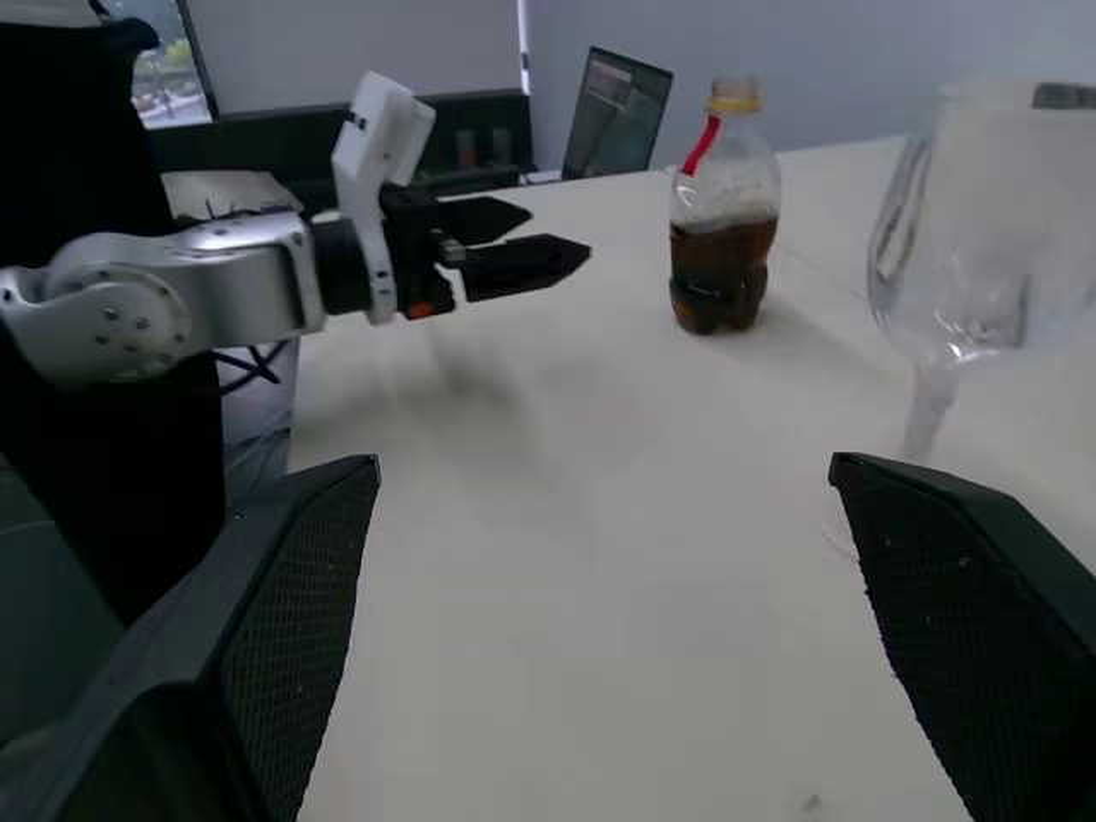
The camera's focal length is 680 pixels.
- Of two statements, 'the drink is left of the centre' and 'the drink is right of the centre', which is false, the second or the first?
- The first.
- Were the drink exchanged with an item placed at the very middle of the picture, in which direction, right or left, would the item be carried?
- Right.
